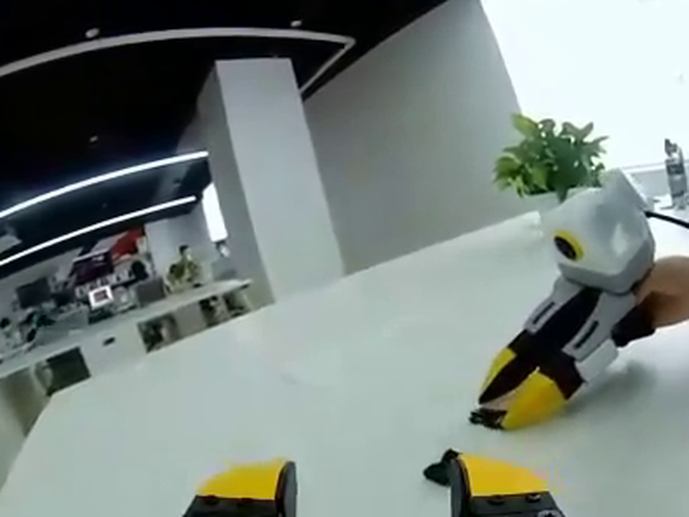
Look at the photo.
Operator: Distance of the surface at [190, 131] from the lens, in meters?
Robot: 3.85
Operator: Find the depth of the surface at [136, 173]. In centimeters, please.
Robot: 418
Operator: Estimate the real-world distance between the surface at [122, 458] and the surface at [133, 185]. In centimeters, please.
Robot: 511
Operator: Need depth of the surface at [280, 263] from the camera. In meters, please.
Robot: 2.97
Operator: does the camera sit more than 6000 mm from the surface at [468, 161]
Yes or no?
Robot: no
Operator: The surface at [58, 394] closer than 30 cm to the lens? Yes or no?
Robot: no
